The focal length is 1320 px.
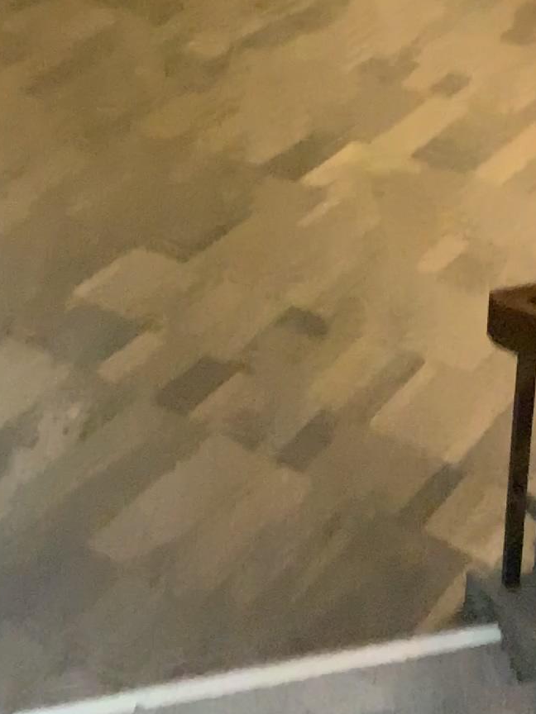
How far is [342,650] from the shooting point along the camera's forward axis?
3.52 metres

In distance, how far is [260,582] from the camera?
3.74m

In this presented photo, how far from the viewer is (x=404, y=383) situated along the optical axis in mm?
4452

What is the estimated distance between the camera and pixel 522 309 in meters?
3.11

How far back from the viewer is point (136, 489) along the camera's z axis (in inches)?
159

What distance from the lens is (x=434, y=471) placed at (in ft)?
13.5

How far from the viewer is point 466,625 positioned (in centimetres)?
354

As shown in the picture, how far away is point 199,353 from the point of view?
4608 millimetres

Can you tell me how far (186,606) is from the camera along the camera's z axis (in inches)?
144
